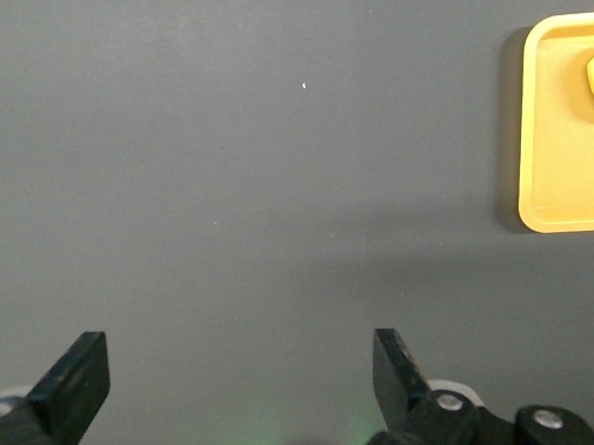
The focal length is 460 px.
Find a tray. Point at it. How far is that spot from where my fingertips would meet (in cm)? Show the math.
Where the fingertips would meet: pixel (242, 360), depth ~ 16.4 cm
Tray: pixel (581, 153), depth ~ 57.7 cm
Ahead = object depth - fingertip depth = 57.7 - 16.4 = 41.3 cm
Right of the fingertips ~ 40.7 cm
Down from the fingertips ~ -10.5 cm
Total distance = sqrt(ahead**2 + right**2 + down**2) = sqrt(41.3**2 + 40.7**2 + (-10.5)**2) = 58.9 cm
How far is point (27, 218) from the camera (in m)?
0.65
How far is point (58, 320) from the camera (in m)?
0.68
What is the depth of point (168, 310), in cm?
66.4
